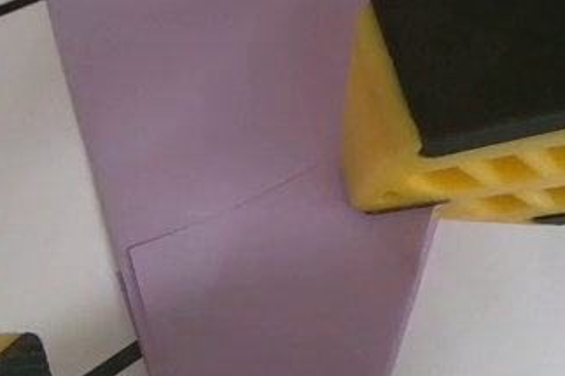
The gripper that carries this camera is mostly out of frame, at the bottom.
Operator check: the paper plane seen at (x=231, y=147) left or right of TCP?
left
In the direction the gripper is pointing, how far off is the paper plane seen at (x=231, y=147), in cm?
roughly 9.3 cm
